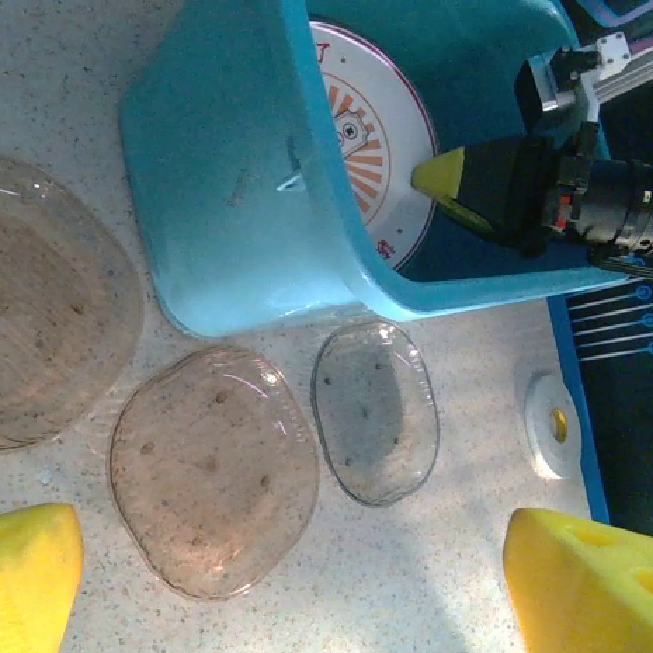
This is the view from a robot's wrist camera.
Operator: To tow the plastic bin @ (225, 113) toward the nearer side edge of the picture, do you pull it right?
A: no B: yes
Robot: A
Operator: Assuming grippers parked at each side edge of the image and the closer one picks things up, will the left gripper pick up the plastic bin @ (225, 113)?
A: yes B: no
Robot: A
